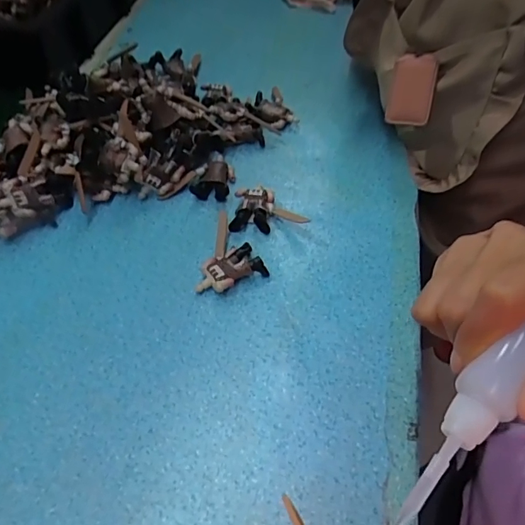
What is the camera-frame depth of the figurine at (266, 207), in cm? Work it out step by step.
Opposite edges: (234, 214), (310, 220)
Real span across the line of sight: about 7.0 cm
Apparent span = sqrt((310 - 234)^2 + (220 - 214)^2) = 76 px
Focal length: about 440 px
Depth = focal length * real span / apparent span = 440 * 7.0 / 76 = 40.5 cm
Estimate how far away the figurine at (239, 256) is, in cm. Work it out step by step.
Opposite edges: (222, 210), (222, 293)
Real span across the line of sight: about 7.2 cm
Apparent span = 293 - 210 = 83 px
Depth = focal length * real span / apparent span = 440 * 7.2 / 83 = 38.2 cm
